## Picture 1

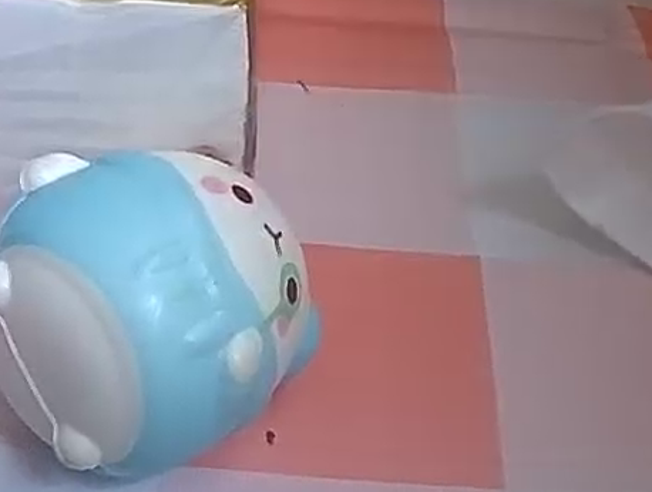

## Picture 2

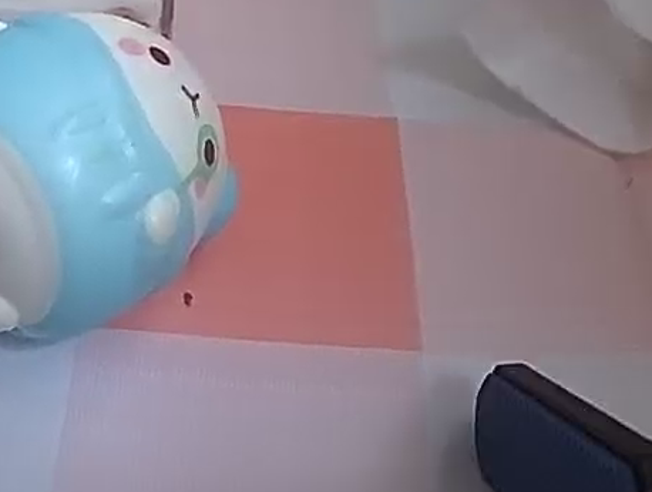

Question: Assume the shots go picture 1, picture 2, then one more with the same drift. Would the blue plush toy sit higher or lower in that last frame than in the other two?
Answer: Higher

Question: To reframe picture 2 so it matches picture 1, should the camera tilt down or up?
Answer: Up

